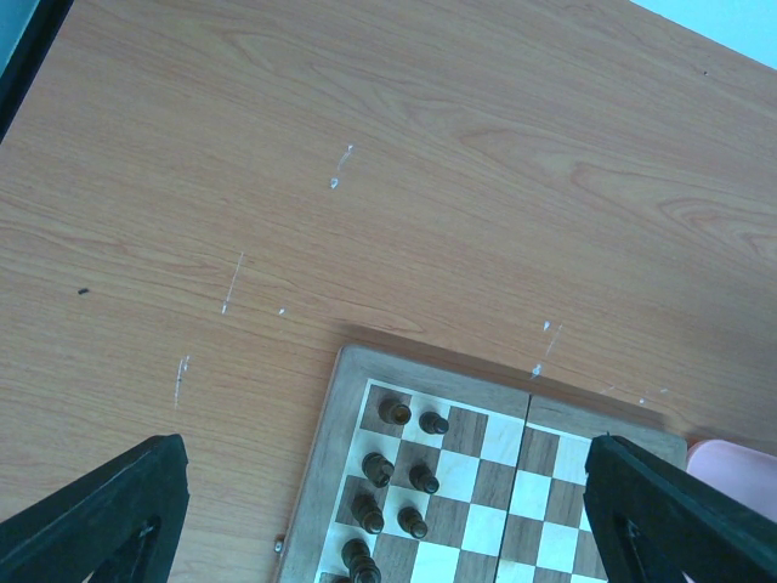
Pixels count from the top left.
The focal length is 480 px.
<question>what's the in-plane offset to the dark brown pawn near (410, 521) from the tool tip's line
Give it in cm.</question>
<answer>right 1.6 cm and down 19.1 cm</answer>
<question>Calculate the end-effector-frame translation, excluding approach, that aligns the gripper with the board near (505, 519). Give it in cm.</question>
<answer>right 8.4 cm and down 21.1 cm</answer>
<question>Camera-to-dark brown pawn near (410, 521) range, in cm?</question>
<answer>30.5 cm</answer>
